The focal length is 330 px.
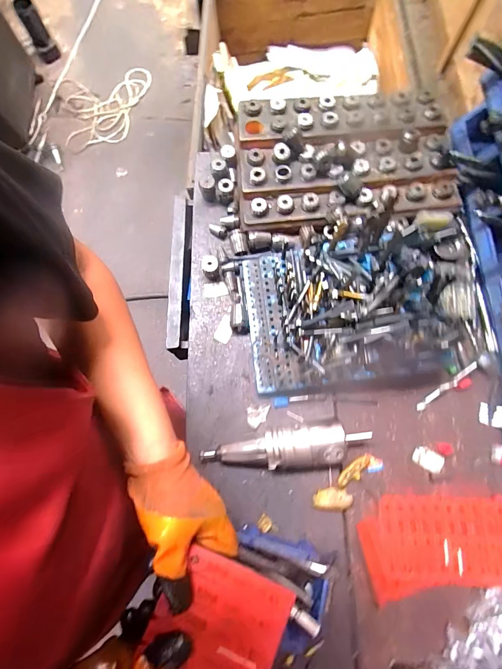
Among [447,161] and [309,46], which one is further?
[309,46]

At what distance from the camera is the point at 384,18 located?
1036 millimetres

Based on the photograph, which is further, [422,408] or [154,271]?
[154,271]

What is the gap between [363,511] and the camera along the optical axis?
48.0 centimetres

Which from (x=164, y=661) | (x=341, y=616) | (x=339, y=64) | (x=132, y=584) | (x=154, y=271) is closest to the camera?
(x=164, y=661)

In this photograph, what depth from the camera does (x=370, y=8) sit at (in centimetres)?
111.6

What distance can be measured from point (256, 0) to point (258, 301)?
1223mm

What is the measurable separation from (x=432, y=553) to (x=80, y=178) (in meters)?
2.107

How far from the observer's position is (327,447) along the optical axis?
47.0cm

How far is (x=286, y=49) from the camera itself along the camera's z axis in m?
1.270

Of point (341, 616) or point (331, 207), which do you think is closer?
point (341, 616)

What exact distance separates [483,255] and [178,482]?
23.78 inches

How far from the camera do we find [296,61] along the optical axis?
1.292 metres

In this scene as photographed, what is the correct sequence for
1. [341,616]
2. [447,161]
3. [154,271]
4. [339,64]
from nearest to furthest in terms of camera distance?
[341,616] → [447,161] → [339,64] → [154,271]

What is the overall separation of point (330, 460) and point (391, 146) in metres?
0.539

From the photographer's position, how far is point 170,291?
2.133ft

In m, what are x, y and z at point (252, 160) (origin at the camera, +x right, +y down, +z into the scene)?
(0.004, -0.316, 0.608)

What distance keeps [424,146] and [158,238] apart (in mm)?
1234

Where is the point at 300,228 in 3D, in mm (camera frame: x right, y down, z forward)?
(91, -193, 605)

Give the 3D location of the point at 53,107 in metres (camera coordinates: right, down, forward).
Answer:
(-1.048, -1.208, 1.773)

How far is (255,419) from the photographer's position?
1.748 ft

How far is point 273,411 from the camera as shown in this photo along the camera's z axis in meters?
0.537

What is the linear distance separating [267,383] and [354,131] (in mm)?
482
